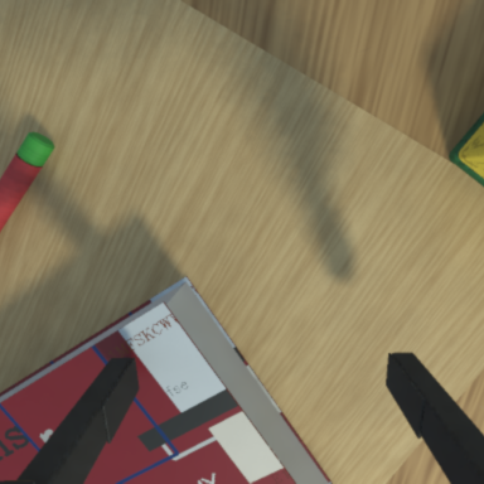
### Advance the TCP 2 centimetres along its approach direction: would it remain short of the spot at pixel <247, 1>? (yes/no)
yes

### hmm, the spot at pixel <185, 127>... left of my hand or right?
left

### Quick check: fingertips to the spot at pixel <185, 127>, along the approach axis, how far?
40 millimetres

